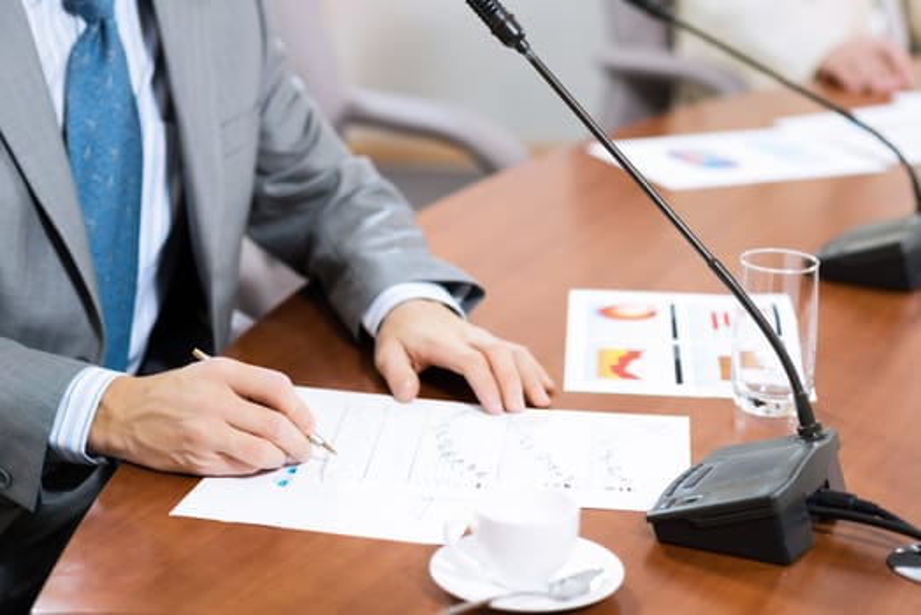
The clear drinking glass measures seven centimetres across.
In real life, the black microphone stem @ (693, 239) is about thirty-three centimetres long.
Lengthwise, the white paper document @ (445, 466) comes in at around thirty-seven centimetres.
Lengthwise, the clear drinking glass comes in at around thirteen centimetres.
The estimated width of the white coffee cup is eight centimetres.
The z-distance from the camera to the black microphone stem @ (693, 239) is one hundred forty-two centimetres.
